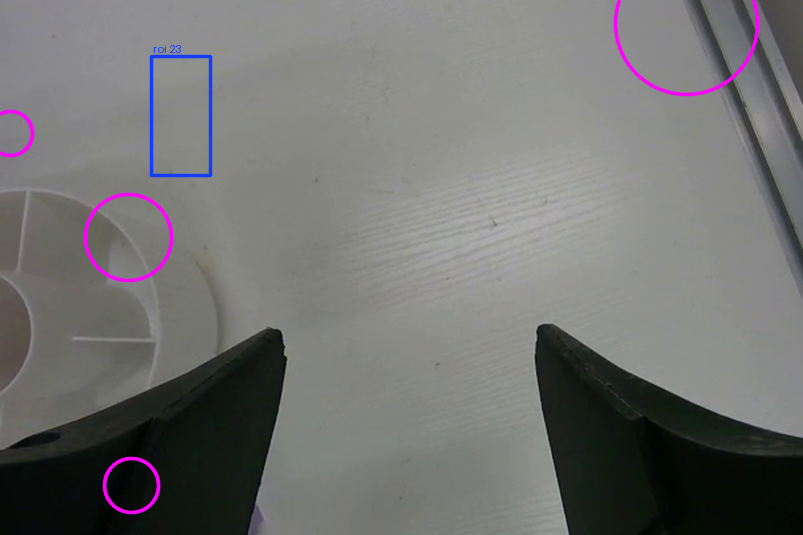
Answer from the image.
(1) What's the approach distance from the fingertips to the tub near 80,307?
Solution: 7.4 cm
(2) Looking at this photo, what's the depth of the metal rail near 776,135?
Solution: 36.0 cm
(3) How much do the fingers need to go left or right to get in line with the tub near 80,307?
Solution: Left: 16.9 cm
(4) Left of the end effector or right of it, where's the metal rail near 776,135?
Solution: Right
